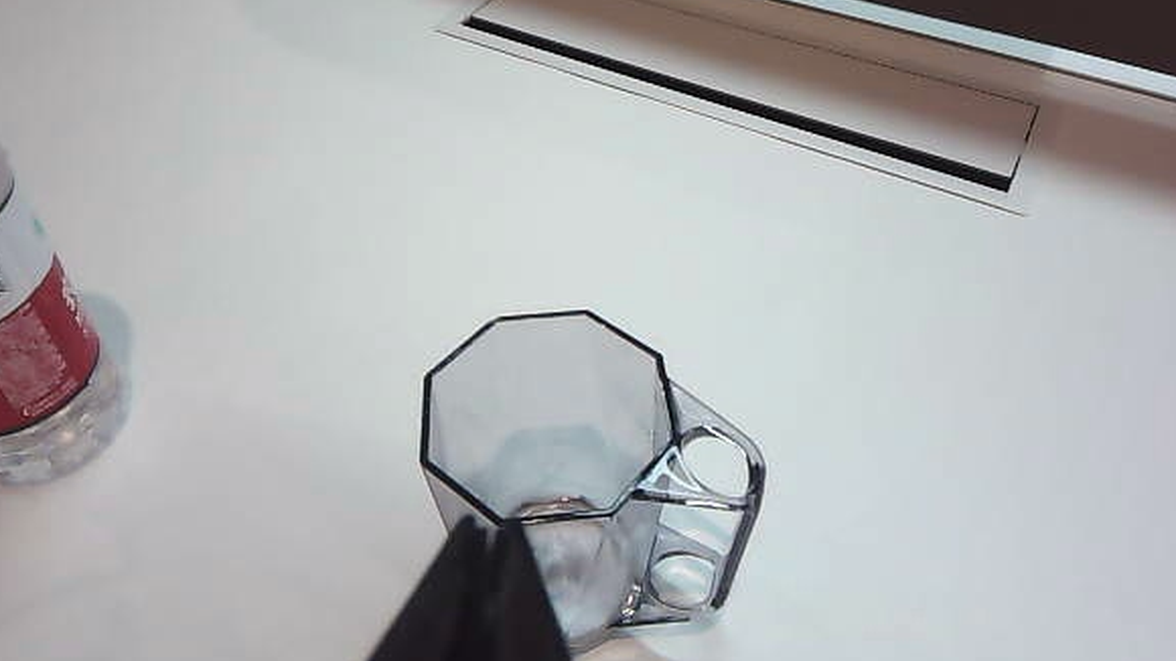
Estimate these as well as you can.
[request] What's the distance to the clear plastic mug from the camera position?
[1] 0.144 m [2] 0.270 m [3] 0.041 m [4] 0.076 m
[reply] 2
